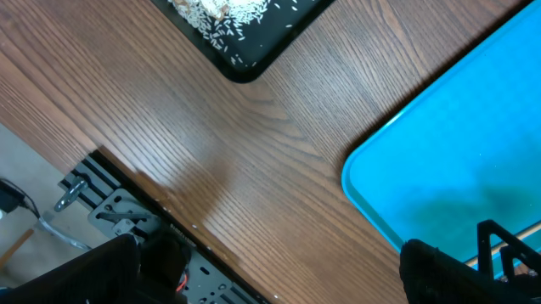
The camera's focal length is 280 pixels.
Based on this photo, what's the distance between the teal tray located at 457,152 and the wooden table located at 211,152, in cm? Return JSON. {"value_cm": 31.7}
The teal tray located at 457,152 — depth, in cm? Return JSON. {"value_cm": 35.3}
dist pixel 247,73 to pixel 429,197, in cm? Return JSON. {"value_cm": 29.2}
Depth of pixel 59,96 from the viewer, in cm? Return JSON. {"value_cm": 32.5}
